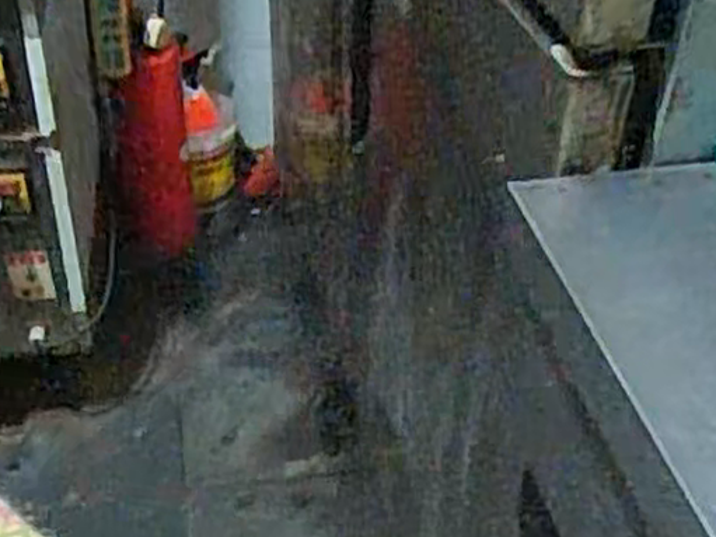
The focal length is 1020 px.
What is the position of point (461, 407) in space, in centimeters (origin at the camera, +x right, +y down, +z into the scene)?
(12.3, 16.7, 122.1)

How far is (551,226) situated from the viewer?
59.3cm

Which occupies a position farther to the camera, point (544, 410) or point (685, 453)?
point (544, 410)

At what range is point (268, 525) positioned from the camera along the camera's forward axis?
1.375 metres

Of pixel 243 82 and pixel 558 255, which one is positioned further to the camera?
pixel 243 82

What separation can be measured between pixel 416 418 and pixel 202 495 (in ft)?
1.270

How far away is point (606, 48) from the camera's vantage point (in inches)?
23.60

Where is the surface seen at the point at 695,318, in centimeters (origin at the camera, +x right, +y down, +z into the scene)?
(16.4, 2.6, 51.6)

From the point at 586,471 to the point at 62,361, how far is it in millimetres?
709

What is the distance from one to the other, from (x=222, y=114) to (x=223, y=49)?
0.553ft

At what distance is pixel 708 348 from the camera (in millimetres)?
501

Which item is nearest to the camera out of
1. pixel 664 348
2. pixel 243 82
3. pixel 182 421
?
pixel 664 348

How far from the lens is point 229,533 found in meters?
1.383

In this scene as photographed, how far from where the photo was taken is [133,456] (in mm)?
1506

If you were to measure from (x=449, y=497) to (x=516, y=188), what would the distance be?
2.288 ft

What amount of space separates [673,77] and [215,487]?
39.37 inches

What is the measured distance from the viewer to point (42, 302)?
1329mm

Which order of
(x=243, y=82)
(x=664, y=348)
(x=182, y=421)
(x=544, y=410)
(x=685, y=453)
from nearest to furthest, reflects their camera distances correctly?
(x=685, y=453)
(x=664, y=348)
(x=544, y=410)
(x=182, y=421)
(x=243, y=82)

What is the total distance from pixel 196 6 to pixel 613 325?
1.382 meters

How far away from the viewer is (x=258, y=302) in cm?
167.8

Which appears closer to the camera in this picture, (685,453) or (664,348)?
(685,453)

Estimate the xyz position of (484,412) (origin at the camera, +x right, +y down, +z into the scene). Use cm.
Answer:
(14.8, 17.2, 120.9)

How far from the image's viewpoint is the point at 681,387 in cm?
47.8
